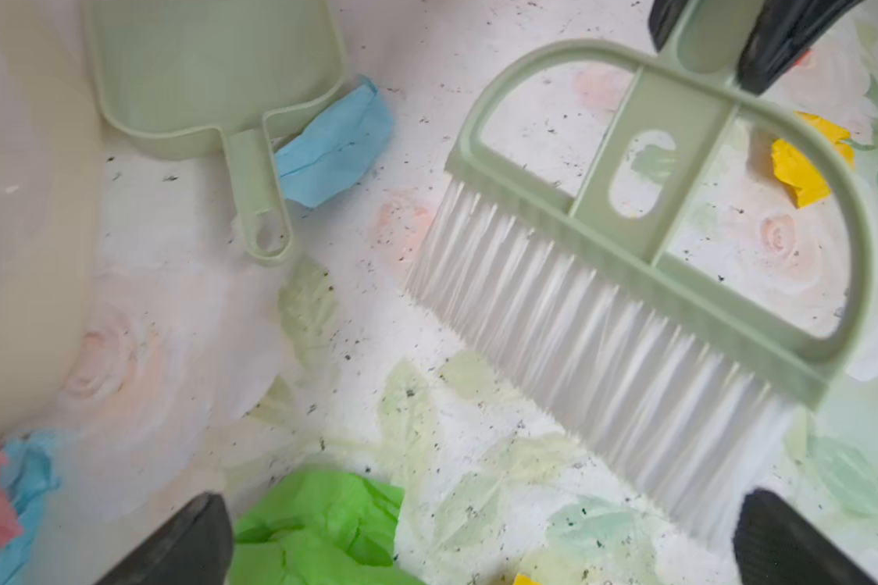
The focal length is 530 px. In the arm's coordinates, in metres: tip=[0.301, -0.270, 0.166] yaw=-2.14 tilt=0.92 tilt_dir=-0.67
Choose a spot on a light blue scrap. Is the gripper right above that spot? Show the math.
Light blue scrap: at (336, 145)
Where the gripper would land: (434, 511)
Gap right in the image: about -0.059 m
Gap up in the image: about 0.161 m
Image right, in the arm's axes = (cos(yaw), sin(yaw)) = (cos(-2.14), sin(-2.14)) = (-0.539, -0.842)
Image up, in the arm's axes = (-sin(yaw), cos(yaw)) = (0.842, -0.539)
Move = gap right * image right + gap up * image up = -0.059 * (-0.539, -0.842) + 0.161 * (0.842, -0.539) = (0.167, -0.037) m
New position = tip + move = (0.301, -0.270) + (0.167, -0.037) = (0.468, -0.307) m
Distance to move = sqrt(0.167^2 + (-0.037)^2) = 0.171 m
Lined up (within 0.02 m)? 0.171 >= 0.02, so no
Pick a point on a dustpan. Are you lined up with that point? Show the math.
Dustpan: at (219, 75)
Where the gripper would land: (434, 511)
Gap right in the image: about -0.129 m
Gap up in the image: about 0.205 m
Image right, in the arm's axes = (cos(yaw), sin(yaw)) = (cos(-2.14), sin(-2.14)) = (-0.539, -0.842)
Image up, in the arm's axes = (-sin(yaw), cos(yaw)) = (0.842, -0.539)
Move = gap right * image right + gap up * image up = -0.129 * (-0.539, -0.842) + 0.205 * (0.842, -0.539) = (0.242, -0.002) m
New position = tip + move = (0.301, -0.270) + (0.242, -0.002) = (0.543, -0.272) m
Distance to move = sqrt(0.242^2 + (-0.002)^2) = 0.242 m
Lined up (within 0.02 m)? 0.242 >= 0.02, so no
